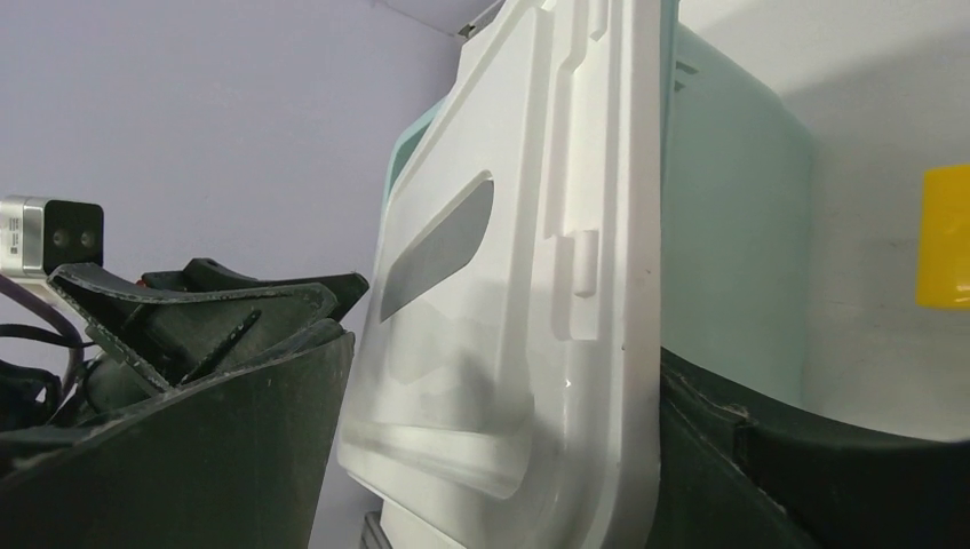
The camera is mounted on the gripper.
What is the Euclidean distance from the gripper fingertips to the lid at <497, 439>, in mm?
32 mm
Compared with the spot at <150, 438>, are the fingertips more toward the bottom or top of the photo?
top
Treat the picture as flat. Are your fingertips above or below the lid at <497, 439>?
above
